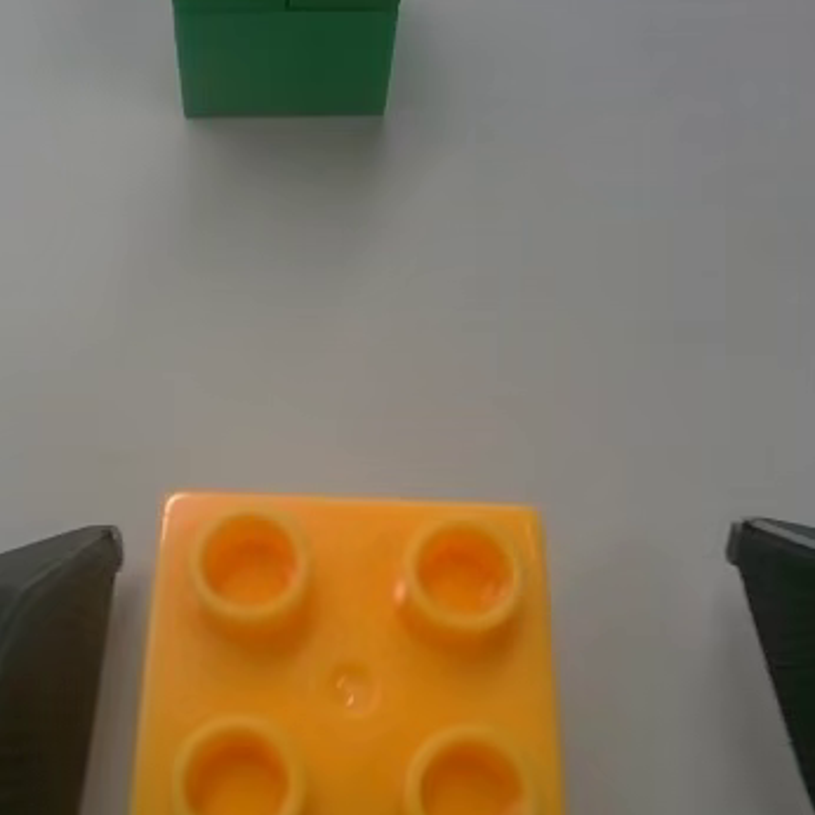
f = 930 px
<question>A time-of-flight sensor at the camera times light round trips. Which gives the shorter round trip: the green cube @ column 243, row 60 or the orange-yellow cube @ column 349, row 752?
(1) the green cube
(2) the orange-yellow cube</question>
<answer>(2) the orange-yellow cube</answer>
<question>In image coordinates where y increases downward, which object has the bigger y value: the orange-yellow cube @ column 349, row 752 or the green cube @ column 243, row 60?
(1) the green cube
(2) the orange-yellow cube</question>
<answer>(2) the orange-yellow cube</answer>
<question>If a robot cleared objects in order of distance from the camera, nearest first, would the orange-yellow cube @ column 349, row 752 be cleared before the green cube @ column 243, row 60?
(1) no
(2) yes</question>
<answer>(2) yes</answer>
